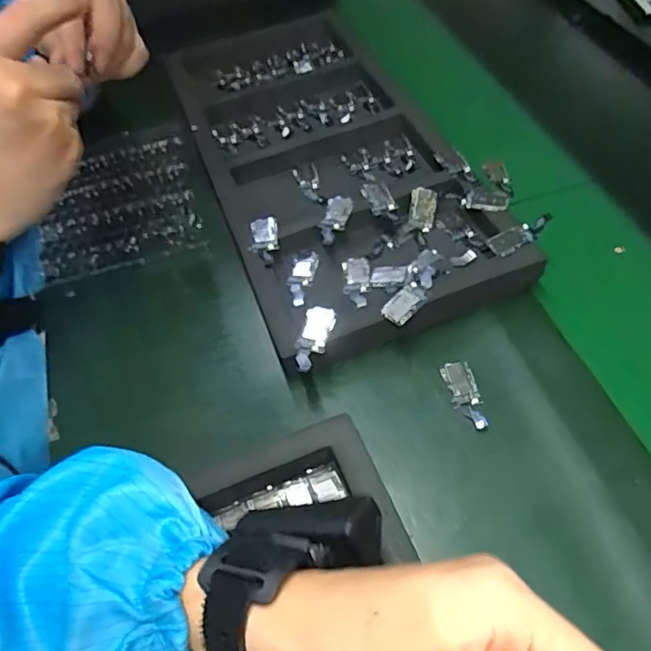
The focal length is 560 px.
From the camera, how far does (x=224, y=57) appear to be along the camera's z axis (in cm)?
75.4

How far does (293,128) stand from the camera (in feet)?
2.09

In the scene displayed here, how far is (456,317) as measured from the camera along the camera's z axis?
441mm

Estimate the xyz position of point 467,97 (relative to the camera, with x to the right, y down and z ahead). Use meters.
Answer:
(0.230, -0.361, 0.919)

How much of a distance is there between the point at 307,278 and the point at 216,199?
0.533ft

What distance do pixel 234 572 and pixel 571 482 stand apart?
0.24 meters

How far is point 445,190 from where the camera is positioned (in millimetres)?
511

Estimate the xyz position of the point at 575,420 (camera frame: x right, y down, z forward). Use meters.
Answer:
(0.177, 0.067, 0.377)

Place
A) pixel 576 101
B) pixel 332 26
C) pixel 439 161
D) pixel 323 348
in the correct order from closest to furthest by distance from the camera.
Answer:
pixel 323 348 → pixel 439 161 → pixel 332 26 → pixel 576 101

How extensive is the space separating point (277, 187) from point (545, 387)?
0.33 m

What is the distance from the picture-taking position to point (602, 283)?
18.40 inches

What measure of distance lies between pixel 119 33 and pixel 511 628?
46.9 centimetres

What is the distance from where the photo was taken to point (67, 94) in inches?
15.14

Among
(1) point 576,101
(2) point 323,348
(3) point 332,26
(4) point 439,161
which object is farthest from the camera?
(1) point 576,101

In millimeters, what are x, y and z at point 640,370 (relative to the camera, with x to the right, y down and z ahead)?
(258, 37, 436)

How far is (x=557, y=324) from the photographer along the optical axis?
0.44 metres

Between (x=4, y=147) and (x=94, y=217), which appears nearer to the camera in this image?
(x=4, y=147)

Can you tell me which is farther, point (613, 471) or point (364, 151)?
point (364, 151)

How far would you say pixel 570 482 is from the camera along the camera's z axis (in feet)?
1.15

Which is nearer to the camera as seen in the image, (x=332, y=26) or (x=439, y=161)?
(x=439, y=161)

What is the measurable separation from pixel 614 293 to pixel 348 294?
0.23 m

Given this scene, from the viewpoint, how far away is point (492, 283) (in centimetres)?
43.4

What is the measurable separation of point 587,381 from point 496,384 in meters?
0.07
